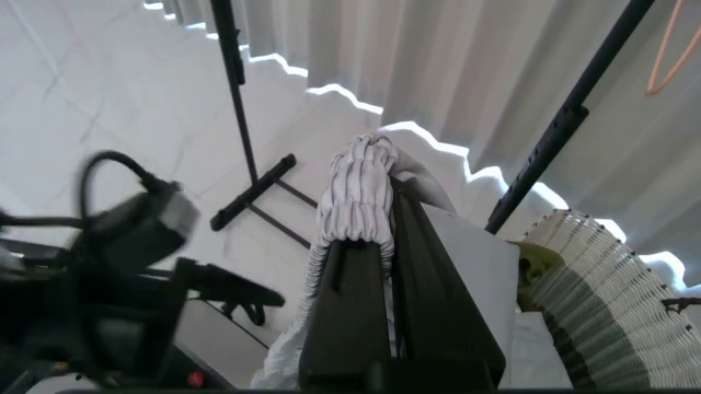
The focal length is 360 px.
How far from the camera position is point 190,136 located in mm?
1407

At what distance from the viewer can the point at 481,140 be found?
4.323 feet

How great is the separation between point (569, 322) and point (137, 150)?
59.65 inches

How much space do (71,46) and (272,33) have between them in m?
0.98

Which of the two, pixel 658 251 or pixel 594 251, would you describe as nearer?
pixel 594 251

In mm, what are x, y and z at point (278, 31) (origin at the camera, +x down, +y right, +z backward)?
(-776, -322, -1626)

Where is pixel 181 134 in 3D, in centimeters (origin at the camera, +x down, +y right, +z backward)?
(-25.9, -67.1, -141.1)

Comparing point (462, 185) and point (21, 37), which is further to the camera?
point (21, 37)

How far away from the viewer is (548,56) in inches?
40.05

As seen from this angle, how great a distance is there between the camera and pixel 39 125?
1356mm

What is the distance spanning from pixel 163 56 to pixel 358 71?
0.97 meters

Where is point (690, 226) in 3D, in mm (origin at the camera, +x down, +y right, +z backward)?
(84, 1058, -1075)

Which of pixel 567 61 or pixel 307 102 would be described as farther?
pixel 307 102

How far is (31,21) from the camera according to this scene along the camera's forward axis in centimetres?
177.4

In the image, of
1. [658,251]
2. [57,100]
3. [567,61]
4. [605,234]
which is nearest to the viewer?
[605,234]

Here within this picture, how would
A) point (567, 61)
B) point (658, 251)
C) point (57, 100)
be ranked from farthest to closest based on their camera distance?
point (57, 100) > point (658, 251) > point (567, 61)

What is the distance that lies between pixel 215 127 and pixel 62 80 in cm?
75.8

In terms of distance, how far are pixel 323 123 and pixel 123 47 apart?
1106 mm

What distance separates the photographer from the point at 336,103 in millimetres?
1581

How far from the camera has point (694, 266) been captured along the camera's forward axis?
1131 mm

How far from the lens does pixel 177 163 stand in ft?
4.33

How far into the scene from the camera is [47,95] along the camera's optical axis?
4.798ft

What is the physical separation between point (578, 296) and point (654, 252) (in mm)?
631
